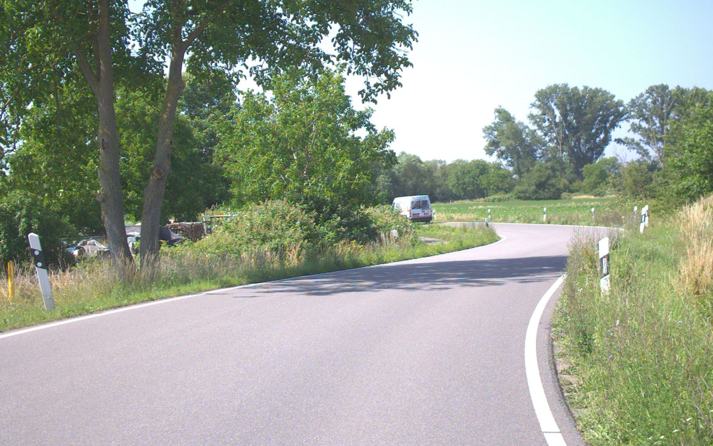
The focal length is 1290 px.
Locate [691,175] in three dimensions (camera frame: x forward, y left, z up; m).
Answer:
(62.13, -16.15, 2.29)

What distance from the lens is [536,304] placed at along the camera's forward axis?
60.2ft

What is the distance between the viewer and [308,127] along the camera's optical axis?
52.9m

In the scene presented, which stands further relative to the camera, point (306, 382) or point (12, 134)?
point (12, 134)

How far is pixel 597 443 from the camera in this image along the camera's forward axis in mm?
8296

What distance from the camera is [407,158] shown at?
5708 centimetres

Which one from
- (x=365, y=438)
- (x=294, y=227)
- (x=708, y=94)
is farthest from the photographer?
(x=708, y=94)

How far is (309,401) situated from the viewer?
32.2ft

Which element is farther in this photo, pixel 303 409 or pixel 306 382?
pixel 306 382

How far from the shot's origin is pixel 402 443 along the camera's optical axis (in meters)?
8.22

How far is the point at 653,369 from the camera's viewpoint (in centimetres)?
816

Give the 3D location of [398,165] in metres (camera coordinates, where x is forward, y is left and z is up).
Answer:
(57.50, -1.90, 2.55)

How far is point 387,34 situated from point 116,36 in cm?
573

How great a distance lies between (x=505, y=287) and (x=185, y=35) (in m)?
10.1

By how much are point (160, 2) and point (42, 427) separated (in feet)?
62.5

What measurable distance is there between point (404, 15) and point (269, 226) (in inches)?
648

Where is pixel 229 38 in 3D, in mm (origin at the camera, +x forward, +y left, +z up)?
(26644, 2635, 3799)

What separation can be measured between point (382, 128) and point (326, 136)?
8.22 ft

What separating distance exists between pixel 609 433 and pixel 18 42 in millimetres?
20996

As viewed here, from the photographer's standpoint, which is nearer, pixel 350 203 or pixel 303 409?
pixel 303 409

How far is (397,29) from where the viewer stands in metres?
27.4

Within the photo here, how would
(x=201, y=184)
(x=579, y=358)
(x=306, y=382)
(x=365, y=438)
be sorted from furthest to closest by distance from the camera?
(x=201, y=184), (x=579, y=358), (x=306, y=382), (x=365, y=438)

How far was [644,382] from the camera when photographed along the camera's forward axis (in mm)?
7211
